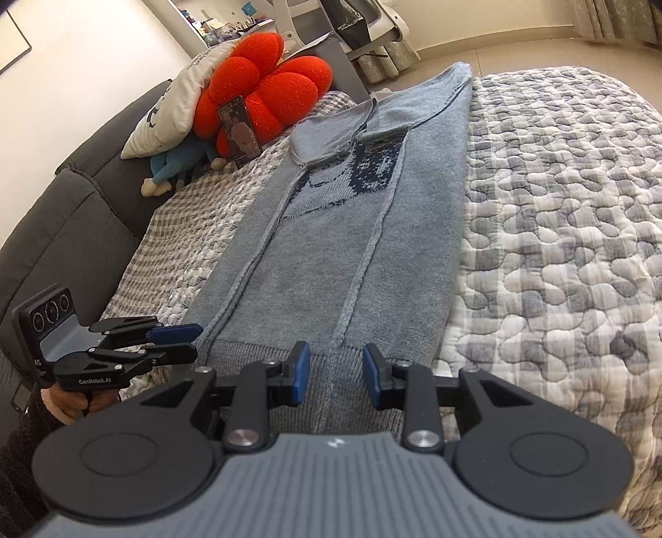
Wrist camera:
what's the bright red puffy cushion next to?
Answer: it's next to a whitish pillow, with a phone-like thing leaning in front of it.
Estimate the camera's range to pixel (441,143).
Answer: 10.3 inches
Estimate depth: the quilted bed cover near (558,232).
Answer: 6.4 inches
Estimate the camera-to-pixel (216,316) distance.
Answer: 11.1 inches
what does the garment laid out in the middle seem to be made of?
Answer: knitted fabric, maybe wool or cotton
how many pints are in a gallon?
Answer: there are 8 pints in a gallon.
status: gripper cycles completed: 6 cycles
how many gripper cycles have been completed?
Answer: 6 cycles
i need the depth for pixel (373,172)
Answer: 12.0 inches
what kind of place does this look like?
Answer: it looks like a room in a home, with a big padded piece of furniture draped in a cover.
